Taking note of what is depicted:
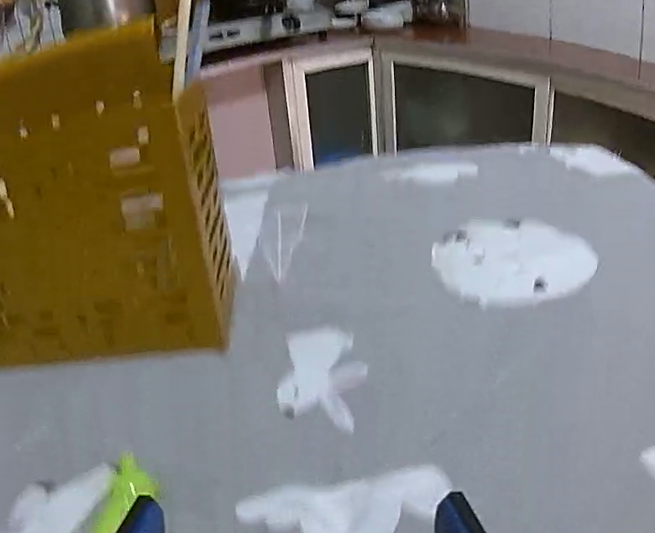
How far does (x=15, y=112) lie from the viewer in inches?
10.03

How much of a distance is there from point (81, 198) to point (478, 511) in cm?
20.9

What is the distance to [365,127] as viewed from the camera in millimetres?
1526

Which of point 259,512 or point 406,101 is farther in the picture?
point 406,101

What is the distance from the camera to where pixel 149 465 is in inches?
7.66

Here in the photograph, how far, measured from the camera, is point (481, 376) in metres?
0.23

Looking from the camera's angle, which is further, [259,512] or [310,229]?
[310,229]

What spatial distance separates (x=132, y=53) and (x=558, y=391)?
27.3cm

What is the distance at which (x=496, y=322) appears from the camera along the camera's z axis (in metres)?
0.26

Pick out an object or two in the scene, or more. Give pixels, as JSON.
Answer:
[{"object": "green utensil", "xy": [123, 498]}]

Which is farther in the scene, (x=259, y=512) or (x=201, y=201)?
(x=201, y=201)

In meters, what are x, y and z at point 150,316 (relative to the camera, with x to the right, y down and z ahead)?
(-0.088, 0.023, 0.246)

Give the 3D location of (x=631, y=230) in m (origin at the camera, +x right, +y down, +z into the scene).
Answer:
(0.230, -0.037, 0.347)

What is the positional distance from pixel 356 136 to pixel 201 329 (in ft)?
4.43

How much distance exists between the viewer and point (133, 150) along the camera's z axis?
20.5 cm

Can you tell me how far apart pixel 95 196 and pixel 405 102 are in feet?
4.51

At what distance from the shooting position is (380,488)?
0.590 ft

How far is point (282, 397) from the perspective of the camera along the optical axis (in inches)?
8.84
